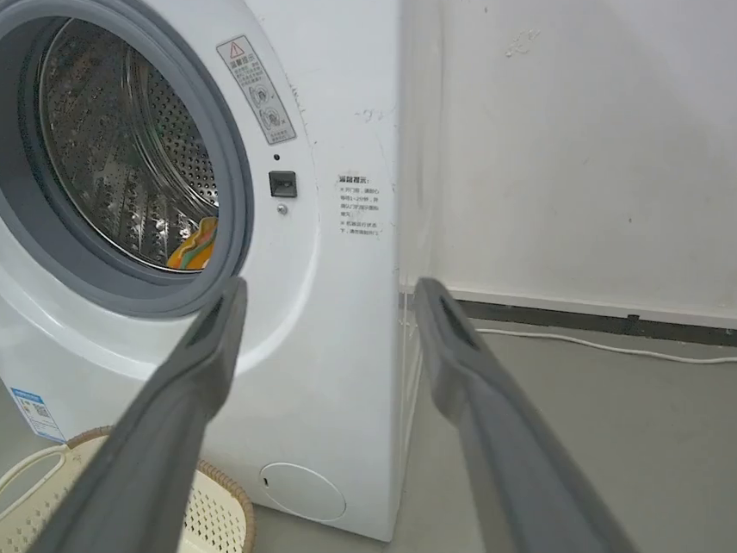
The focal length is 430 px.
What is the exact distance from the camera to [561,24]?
2.235 feet

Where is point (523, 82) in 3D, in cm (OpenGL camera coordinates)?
(24.7, 31.4, -72.9)

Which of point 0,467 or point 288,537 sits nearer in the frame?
point 288,537

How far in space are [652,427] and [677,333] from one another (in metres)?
0.221

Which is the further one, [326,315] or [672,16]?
[672,16]

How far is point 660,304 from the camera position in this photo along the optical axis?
0.830 m

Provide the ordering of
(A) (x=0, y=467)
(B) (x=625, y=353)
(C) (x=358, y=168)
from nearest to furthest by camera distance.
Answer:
(C) (x=358, y=168), (A) (x=0, y=467), (B) (x=625, y=353)

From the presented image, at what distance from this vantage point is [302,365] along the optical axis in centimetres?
41.9

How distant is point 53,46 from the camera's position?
0.435m

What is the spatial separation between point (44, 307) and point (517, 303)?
0.820 meters

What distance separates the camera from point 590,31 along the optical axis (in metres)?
0.677

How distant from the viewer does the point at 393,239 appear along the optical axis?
1.112 ft

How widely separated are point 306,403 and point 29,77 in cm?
48.1

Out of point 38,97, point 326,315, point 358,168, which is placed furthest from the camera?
point 38,97

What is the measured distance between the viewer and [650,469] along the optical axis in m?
0.649

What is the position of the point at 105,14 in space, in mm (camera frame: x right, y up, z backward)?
(-212, 213, -328)

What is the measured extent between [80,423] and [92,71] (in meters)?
0.498

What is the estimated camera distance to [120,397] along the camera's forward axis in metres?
0.527

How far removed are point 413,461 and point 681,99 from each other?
68.6 centimetres

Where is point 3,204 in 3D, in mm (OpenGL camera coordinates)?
(-428, 86, -454)

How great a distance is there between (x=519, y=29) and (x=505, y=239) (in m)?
0.346

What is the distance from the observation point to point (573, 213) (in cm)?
79.8

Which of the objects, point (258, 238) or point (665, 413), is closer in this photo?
point (258, 238)
